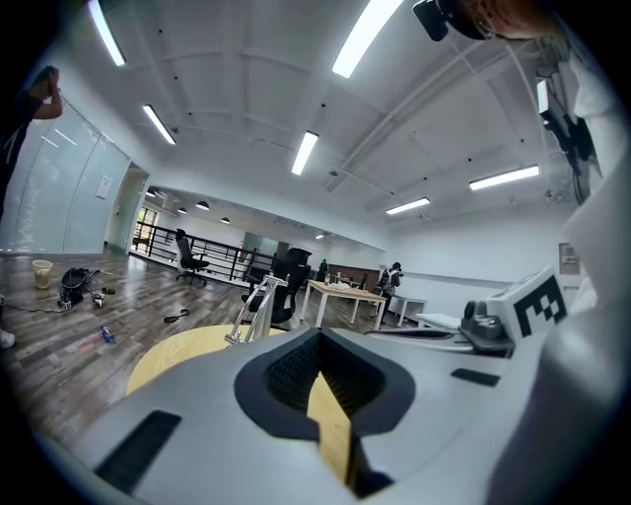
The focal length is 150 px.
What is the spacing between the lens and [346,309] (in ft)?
13.421

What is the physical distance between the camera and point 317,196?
14.167 ft

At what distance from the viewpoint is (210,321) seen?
158.8 cm

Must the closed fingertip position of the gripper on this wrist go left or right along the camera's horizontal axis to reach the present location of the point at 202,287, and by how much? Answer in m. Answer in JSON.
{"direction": "left", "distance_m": 2.418}

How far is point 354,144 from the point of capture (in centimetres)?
265.8

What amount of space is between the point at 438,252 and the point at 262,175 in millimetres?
5371

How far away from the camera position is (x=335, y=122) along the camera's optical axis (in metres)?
2.279

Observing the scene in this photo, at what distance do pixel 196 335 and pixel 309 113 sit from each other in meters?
3.443

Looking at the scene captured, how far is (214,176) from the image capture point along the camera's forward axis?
341.7 cm

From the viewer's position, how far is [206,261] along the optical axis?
9.639 ft

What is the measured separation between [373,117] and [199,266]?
4.479m

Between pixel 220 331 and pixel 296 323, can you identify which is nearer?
pixel 220 331

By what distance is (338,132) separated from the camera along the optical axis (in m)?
2.478

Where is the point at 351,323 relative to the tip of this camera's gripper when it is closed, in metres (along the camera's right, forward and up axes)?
(0.707, 2.878, -1.448)

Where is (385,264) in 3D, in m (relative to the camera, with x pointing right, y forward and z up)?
(2.473, 5.156, -0.429)

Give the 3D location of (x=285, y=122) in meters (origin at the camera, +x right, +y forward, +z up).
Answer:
(-0.682, 2.496, 2.727)

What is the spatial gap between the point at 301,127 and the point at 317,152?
714 mm

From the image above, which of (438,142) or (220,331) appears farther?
(438,142)

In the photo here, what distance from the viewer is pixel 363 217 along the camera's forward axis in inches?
188.16

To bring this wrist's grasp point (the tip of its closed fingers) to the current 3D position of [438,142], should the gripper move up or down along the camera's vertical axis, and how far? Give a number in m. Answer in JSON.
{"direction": "up", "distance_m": 1.977}

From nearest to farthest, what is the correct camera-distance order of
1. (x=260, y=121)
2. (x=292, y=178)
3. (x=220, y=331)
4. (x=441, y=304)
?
(x=220, y=331) < (x=260, y=121) < (x=441, y=304) < (x=292, y=178)

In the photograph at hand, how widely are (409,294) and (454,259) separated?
165.8cm

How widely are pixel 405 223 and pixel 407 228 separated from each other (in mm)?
210

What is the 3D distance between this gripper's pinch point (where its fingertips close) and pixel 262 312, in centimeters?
25.5

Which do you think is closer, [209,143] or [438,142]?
[438,142]

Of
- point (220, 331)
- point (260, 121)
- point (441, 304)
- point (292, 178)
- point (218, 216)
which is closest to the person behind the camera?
point (220, 331)

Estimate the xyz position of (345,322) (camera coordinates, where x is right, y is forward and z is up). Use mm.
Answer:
(590, 3015, -1486)
